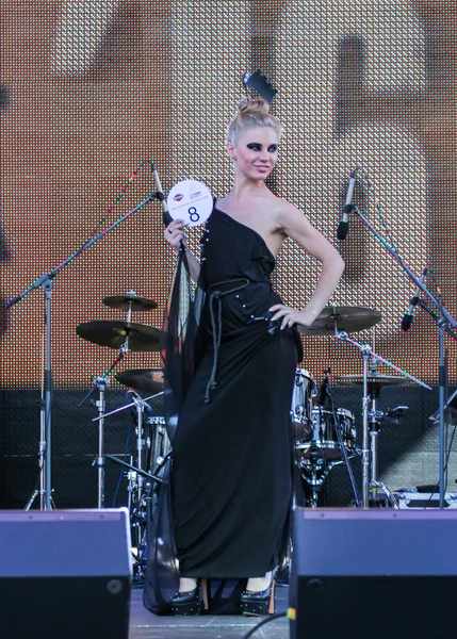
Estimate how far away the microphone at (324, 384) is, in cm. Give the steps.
Edges: (325, 369), (323, 405)
Physical span across the view ≈ 24.4 cm
Span in pixels = √((325 - 323)² + (405 - 369)²) = 36 px
Focal length ≈ 1940 px
Depth = focal length · physical span / span in pixels = 1940 · 24.4 / 36 = 1314.9 cm
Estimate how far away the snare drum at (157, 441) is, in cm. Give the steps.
Edges: (151, 416), (154, 474)
Physical span across the view ≈ 33.7 cm
Span in pixels = √((154 - 151)² + (474 - 416)²) = 58 px
Depth = focal length · physical span / span in pixels = 1940 · 33.7 / 58 = 1127.2 cm
